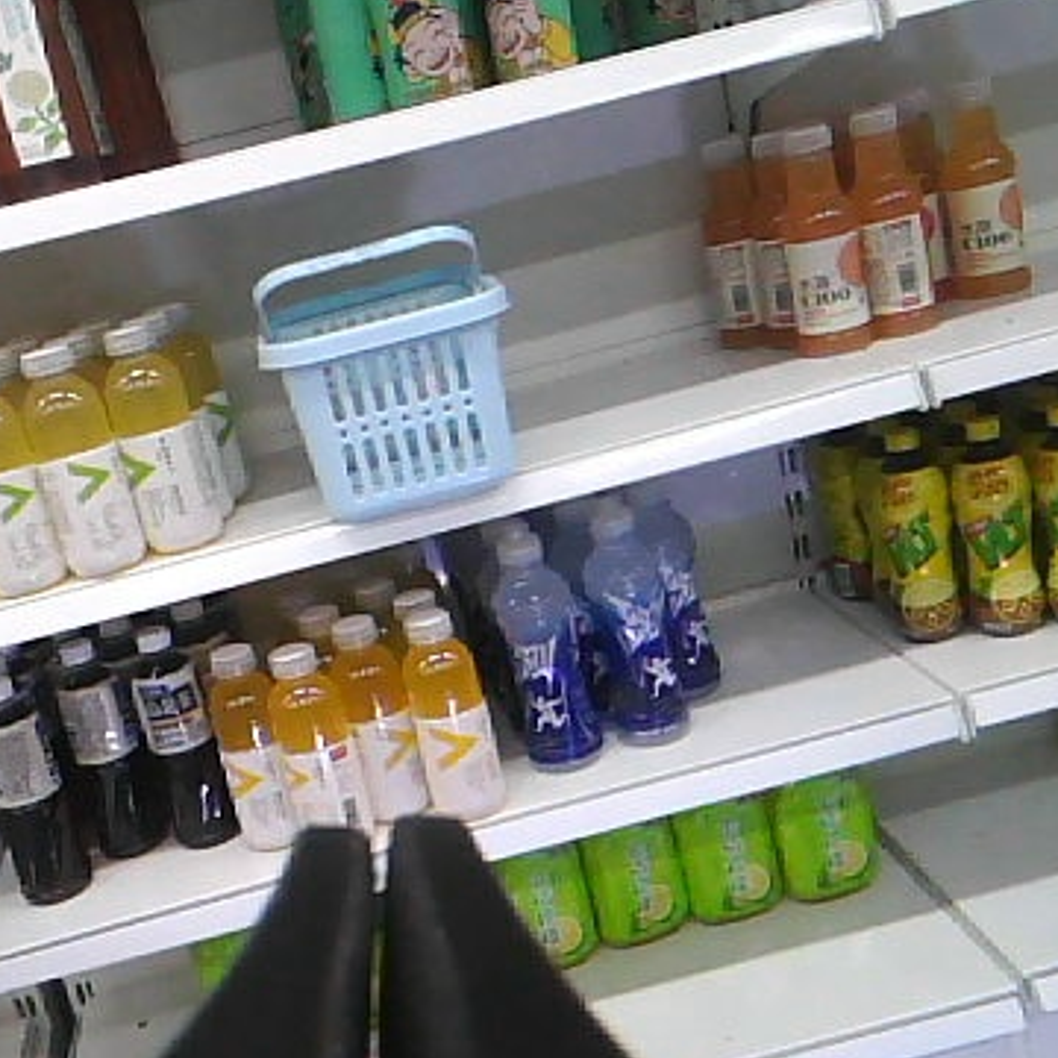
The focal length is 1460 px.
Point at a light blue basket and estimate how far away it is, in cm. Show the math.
Pixel: (389, 365)
Edge pixels: (292, 403), (496, 347)
Span in pixels = sqrt((496 - 292)^2 + (403 - 347)^2) = 212 px
Physical span ≈ 16.0 cm
Distance = focal length * physical span / span in pixels = 1460 * 16.0 / 212 = 110.2 cm
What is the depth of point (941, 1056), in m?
1.299
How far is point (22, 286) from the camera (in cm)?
143.8
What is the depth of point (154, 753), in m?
1.325
